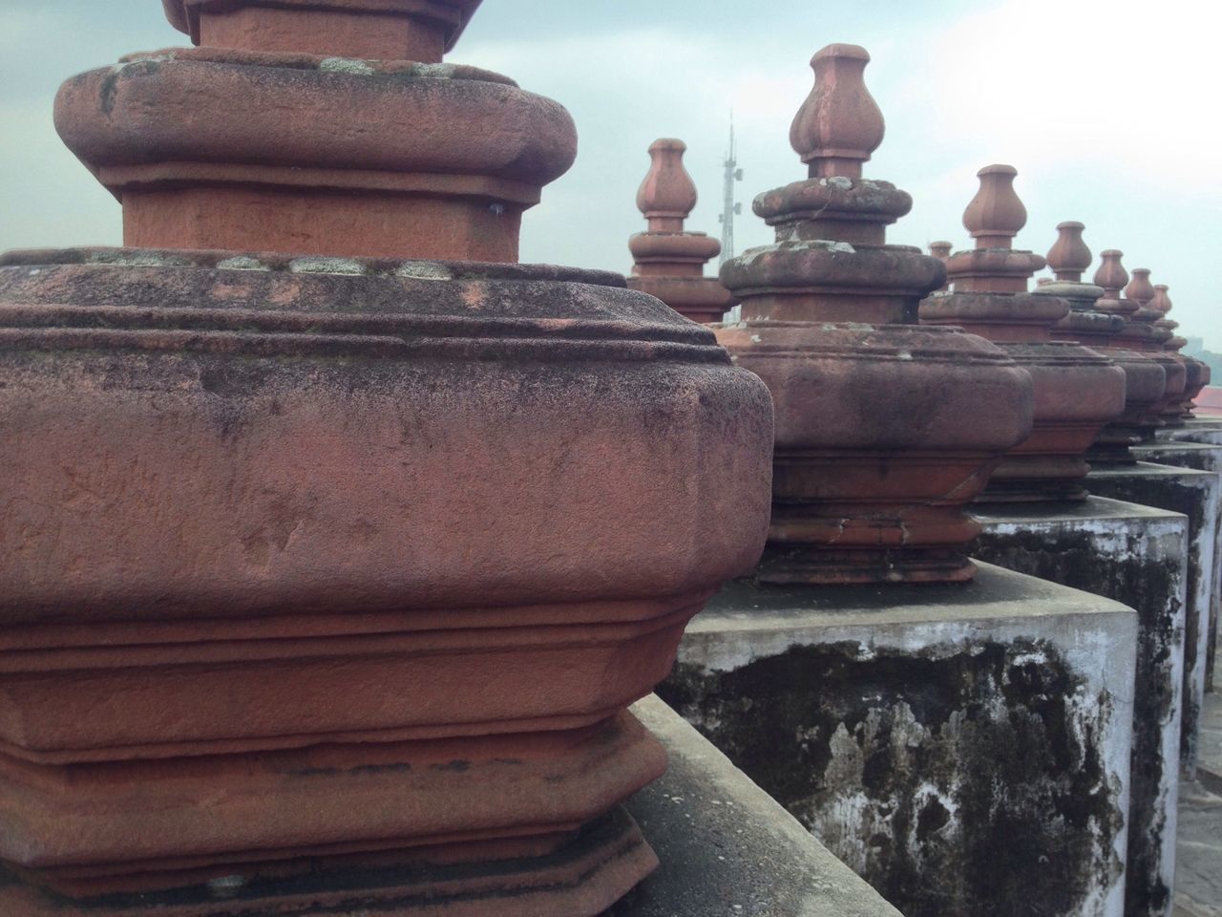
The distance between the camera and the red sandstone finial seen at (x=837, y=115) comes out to 2.8 m.
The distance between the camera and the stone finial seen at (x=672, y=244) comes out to 4.5 m.
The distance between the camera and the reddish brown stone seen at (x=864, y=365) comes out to 2.6 m.
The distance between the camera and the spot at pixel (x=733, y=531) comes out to 1.7 m.
